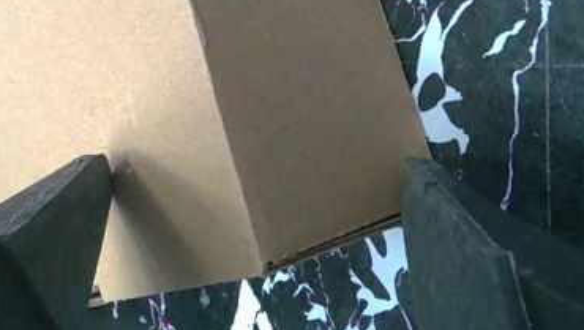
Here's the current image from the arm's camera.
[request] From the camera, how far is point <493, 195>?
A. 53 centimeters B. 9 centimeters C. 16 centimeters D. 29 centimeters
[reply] C.
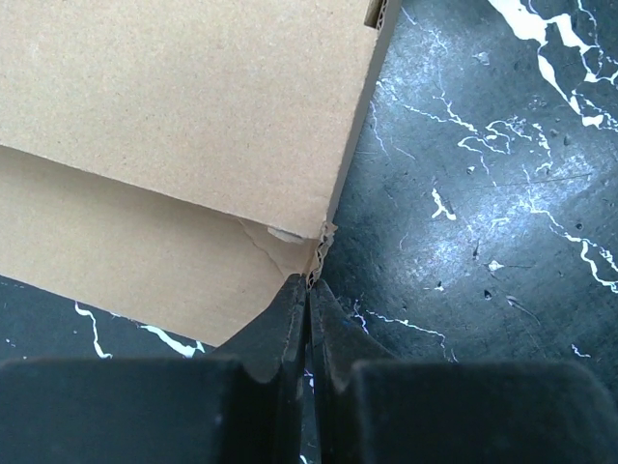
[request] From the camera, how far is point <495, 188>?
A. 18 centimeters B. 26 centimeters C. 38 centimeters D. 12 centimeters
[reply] A.
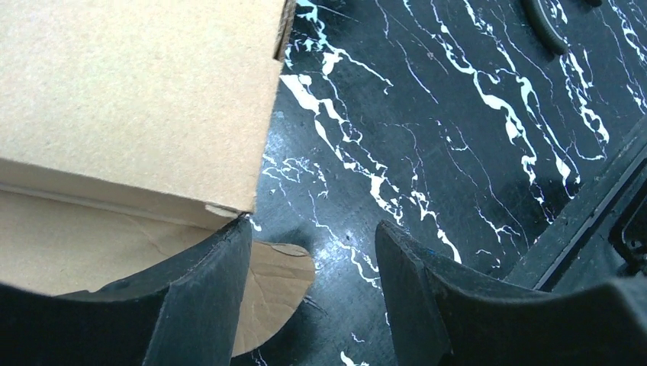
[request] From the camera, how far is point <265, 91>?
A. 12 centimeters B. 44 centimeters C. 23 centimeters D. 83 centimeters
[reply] A.
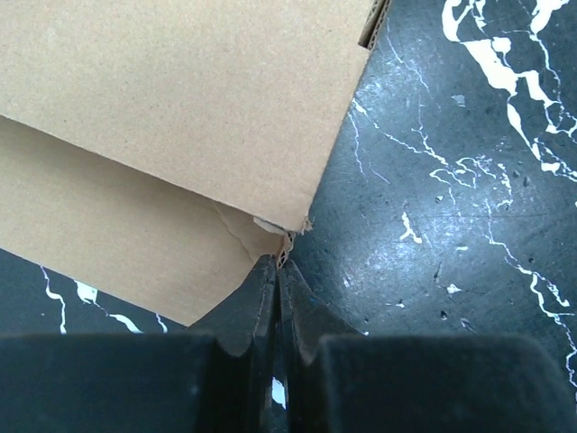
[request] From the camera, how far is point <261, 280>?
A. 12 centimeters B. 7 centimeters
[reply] A.
